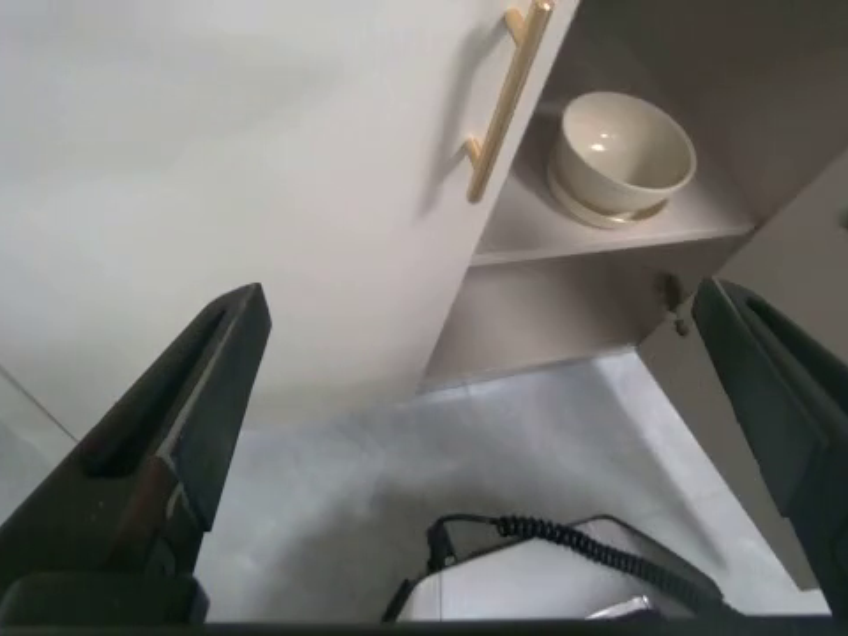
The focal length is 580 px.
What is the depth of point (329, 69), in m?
0.31
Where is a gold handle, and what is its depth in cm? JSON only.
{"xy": [527, 27], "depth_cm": 29.7}
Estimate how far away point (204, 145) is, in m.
0.32
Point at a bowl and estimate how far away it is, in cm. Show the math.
Position in the image: (622, 161)
Opposite edges: (562, 127), (681, 186)
Size in pixels = sqrt((681 - 562)**2 + (186 - 127)**2) = 133 px
Physical size ~ 13.7 cm
Distance = focal length * physical size / size in pixels = 580 * 13.7 / 133 = 59.7 cm
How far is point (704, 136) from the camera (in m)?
0.73
